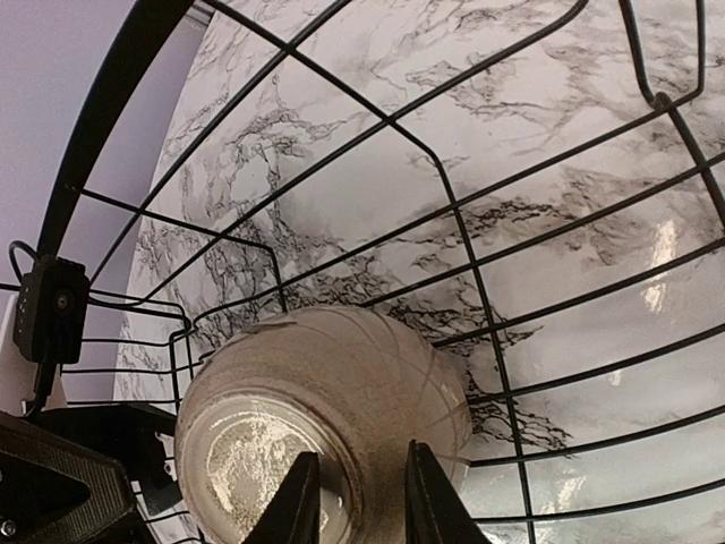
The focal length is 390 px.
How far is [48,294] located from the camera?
0.151m

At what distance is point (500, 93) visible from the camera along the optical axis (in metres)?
0.176

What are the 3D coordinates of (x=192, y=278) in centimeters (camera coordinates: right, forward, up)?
(-15.6, 35.7, -0.9)

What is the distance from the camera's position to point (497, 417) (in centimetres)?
15.8

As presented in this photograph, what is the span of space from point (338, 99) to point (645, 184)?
0.200m

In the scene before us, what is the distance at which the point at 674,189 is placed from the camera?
0.389ft

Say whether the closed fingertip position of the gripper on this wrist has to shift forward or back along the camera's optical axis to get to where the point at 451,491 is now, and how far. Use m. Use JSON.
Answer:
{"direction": "back", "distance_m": 0.023}

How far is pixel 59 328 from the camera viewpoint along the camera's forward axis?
0.157 m

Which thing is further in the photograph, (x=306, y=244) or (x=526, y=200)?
(x=306, y=244)

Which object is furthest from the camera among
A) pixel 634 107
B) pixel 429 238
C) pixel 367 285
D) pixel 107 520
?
pixel 367 285

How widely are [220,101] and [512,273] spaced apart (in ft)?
1.158

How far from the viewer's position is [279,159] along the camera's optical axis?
0.288 m

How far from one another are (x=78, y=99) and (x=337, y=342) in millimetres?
567

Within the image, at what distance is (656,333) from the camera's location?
119 mm

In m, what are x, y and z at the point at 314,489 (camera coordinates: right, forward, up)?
(-0.009, 0.080, -0.050)

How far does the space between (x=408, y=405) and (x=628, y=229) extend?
0.113 metres

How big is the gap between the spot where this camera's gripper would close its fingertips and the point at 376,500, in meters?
0.012

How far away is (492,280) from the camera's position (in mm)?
170

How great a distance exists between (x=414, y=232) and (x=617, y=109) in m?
0.120

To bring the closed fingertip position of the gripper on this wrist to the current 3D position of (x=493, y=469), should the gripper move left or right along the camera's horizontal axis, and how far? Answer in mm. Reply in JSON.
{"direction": "right", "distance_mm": 63}

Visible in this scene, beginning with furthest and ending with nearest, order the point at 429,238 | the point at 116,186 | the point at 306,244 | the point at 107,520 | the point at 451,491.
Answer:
the point at 116,186, the point at 306,244, the point at 429,238, the point at 107,520, the point at 451,491

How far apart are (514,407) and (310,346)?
0.329ft

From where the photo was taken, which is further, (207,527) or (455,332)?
(455,332)

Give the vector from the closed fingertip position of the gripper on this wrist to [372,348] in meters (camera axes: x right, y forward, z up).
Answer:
(0.005, 0.022, 0.028)

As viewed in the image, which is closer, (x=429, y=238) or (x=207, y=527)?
(x=207, y=527)

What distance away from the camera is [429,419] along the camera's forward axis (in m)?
0.111

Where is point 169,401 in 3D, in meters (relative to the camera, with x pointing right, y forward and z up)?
(-0.192, 0.363, -0.139)
